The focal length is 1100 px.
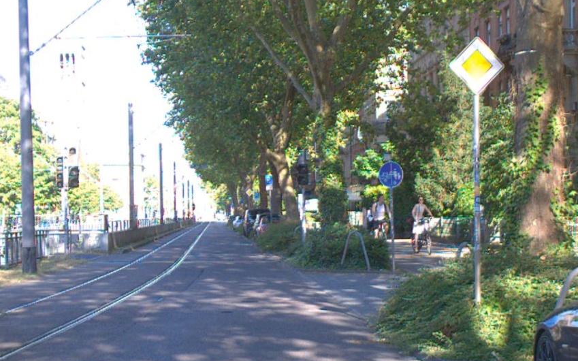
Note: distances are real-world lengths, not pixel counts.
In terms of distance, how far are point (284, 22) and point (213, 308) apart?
61.8ft

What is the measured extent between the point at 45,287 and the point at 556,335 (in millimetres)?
18354

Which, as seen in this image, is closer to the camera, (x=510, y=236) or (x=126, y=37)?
(x=510, y=236)

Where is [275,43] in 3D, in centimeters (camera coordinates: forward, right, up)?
(4039, -50, 479)

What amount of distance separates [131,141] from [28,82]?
30.5 metres

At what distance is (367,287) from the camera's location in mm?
23435

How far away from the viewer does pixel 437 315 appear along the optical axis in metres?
12.3

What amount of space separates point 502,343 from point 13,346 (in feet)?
19.4

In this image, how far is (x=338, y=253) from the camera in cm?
2848

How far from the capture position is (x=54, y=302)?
20.3 metres

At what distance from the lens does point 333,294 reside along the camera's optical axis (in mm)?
22071

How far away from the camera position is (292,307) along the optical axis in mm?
19147

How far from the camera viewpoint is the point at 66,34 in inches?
1072

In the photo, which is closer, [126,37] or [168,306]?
[168,306]

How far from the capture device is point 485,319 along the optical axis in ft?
36.5

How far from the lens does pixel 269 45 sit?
41896 millimetres

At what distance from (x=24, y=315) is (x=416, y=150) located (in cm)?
3307

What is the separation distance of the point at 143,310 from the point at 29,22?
11.5 meters

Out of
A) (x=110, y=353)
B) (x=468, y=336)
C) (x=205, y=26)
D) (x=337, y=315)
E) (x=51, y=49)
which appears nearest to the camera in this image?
(x=468, y=336)

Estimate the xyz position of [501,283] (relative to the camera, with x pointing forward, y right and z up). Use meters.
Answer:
(11.88, 2.28, -1.06)

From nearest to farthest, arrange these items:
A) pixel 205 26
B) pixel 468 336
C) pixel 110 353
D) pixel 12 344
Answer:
pixel 468 336
pixel 110 353
pixel 12 344
pixel 205 26

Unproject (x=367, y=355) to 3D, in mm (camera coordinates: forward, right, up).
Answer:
(12308, 885, -1863)

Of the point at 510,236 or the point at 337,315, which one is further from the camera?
the point at 337,315
